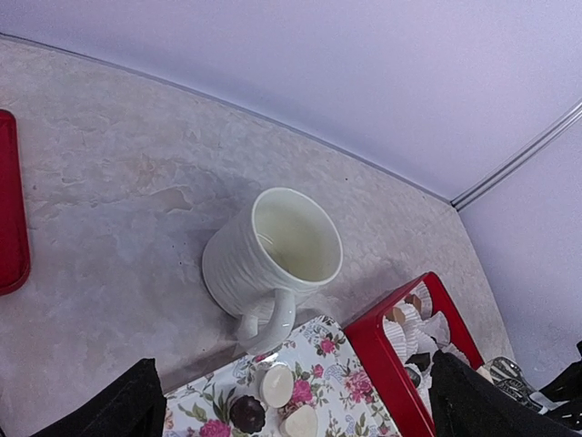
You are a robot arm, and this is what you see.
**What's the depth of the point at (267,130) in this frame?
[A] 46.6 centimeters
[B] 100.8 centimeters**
A

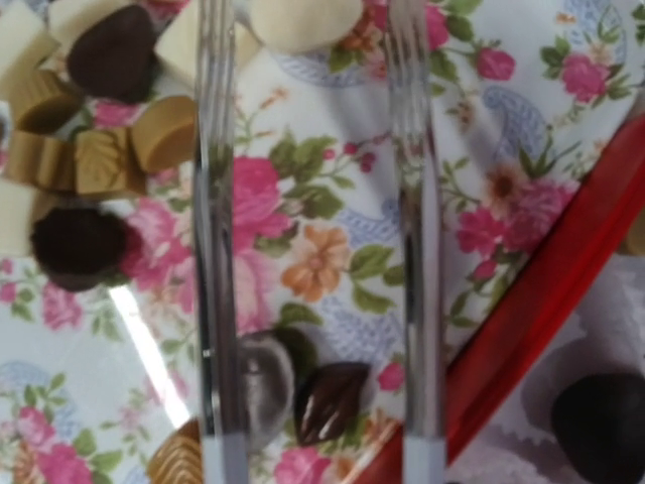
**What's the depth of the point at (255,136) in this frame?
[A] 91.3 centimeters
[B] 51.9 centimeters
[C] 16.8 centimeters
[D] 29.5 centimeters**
C

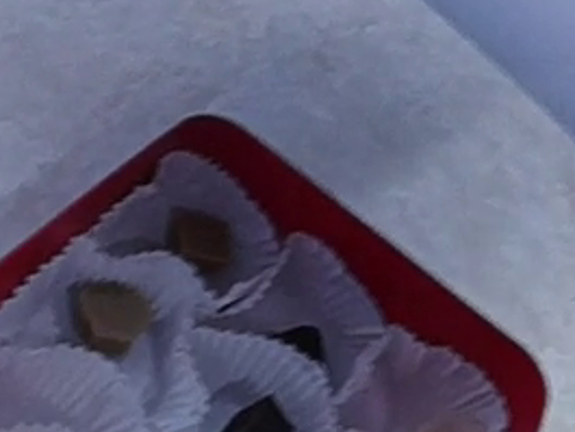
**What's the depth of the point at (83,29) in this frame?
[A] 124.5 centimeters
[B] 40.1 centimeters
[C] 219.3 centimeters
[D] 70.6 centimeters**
B

